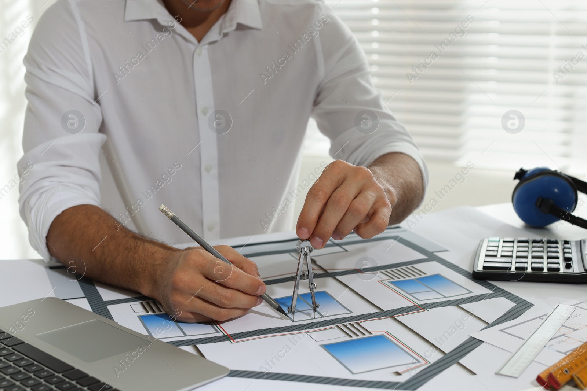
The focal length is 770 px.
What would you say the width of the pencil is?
0.007 m.

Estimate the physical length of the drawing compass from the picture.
0.097 m.

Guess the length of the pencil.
0.207 m.

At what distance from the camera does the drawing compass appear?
1.000 m.

